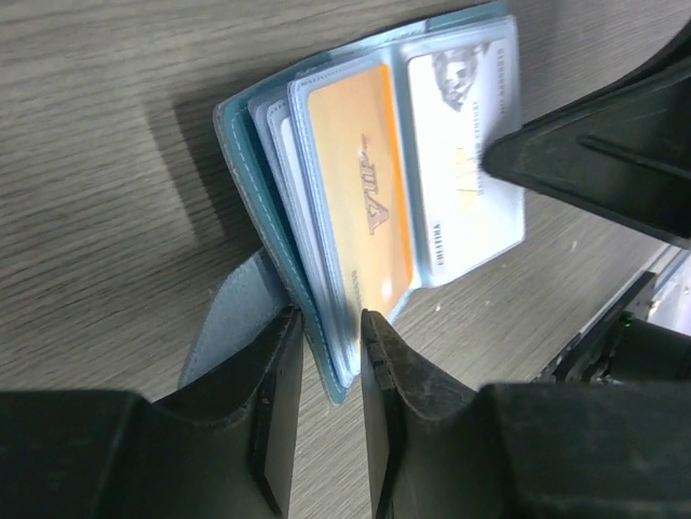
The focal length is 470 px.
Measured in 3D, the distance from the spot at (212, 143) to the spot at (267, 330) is 0.056m.
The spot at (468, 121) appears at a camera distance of 0.182m.
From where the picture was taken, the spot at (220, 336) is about 0.122m away.
